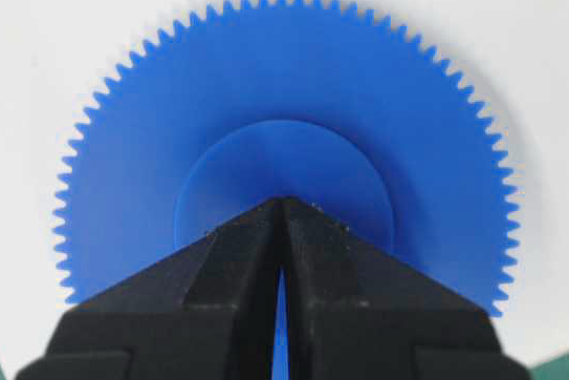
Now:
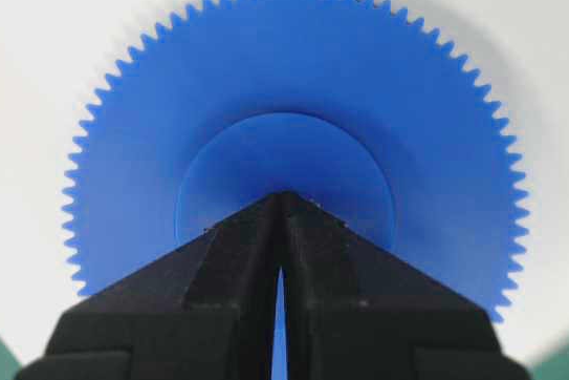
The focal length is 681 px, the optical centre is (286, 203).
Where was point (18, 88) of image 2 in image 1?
[61, 1]
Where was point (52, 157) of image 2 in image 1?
[73, 76]
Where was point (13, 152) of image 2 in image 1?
[35, 60]
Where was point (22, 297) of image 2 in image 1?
out of view
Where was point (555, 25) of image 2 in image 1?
out of view
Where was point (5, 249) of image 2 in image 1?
out of view
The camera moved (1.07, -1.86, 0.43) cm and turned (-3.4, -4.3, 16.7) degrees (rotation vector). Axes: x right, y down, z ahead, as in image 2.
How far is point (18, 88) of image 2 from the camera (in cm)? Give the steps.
Same point in image 1: (61, 1)
Lens distortion: small
Corrected for the turn = (61, 1) rotated by (3.4, 4.3, -16.7) degrees = (59, 28)
Disparity in y = 28 − 88 = -60 px
Pixels from centre = 28 − 203 = -175 px
Depth = (focal length × move down − pixels from centre × move ahead) / disparity = (681 × (-1.86) − (-175) × 0.43) / (-60) = (-1266.66 − (-75.25)) / (-60) = -1191.41 / (-60) = 19.9 cm
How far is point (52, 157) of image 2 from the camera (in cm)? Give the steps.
Same point in image 1: (73, 76)
Lens distortion: small
Corrected for the turn = (73, 76) rotated by (3.4, 4.3, -16.7) degrees = (93, 96)
Disparity in y = 96 − 157 = -61 px
Pixels from centre = 96 − 203 = -107 px
Depth = (focal length × move down − pixels from centre × move ahead) / disparity = (681 × (-1.86) − (-107) × 0.43) / (-61) = (-1266.66 − (-46.01)) / (-61) = -1220.65 / (-61) = 20.0 cm
